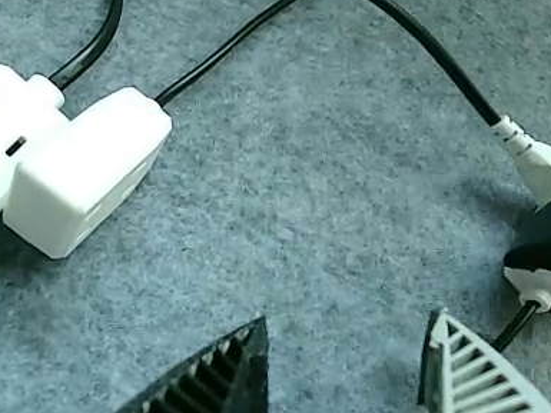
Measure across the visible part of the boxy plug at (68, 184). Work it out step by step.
Actual size: about 5.2 cm
Edges: (19, 234), (152, 101)
Size in pixels = sqrt((152 - 19)^2 + (234 - 101)^2) = 188 px
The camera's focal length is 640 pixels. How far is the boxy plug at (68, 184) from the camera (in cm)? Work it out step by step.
Depth = focal length * actual size / size in pixels = 640 * 5.2 / 188 = 17.7 cm
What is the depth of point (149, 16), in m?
0.232
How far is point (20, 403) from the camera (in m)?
0.170
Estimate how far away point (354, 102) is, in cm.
24.5
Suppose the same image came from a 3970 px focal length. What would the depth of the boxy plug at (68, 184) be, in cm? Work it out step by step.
Depth = focal length * actual size / size in pixels = 3970 * 5.2 / 188 = 109.8 cm
